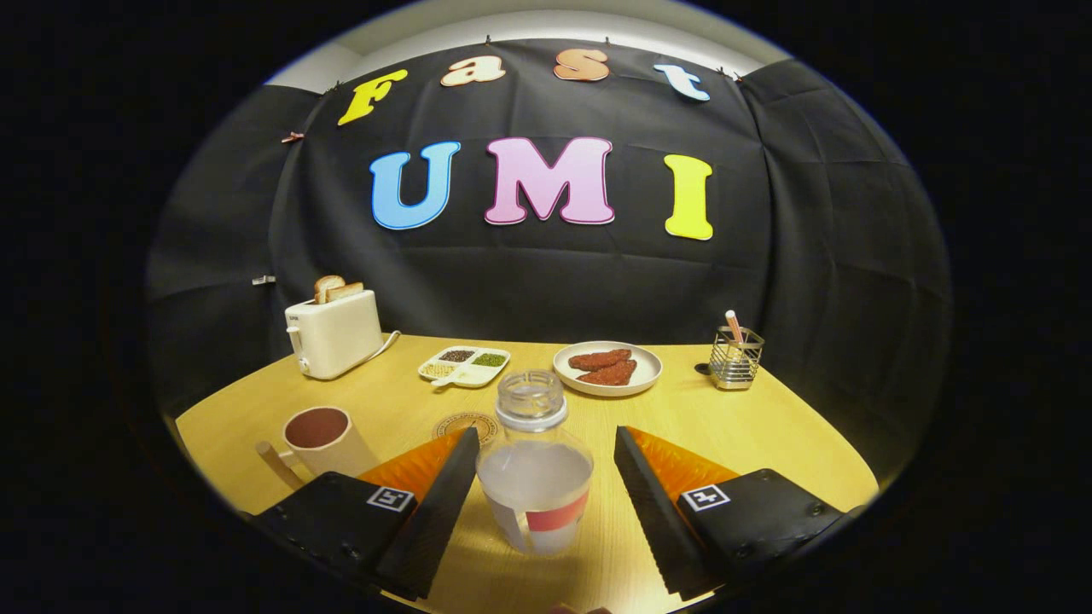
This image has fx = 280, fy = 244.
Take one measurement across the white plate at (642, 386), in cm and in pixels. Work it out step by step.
True size ≈ 18.7 cm
Edges: (554, 368), (661, 368)
Size in the image = 661 - 554 = 107 px
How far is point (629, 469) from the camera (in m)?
0.112
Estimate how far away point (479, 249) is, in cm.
70.8
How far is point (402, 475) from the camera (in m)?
0.085
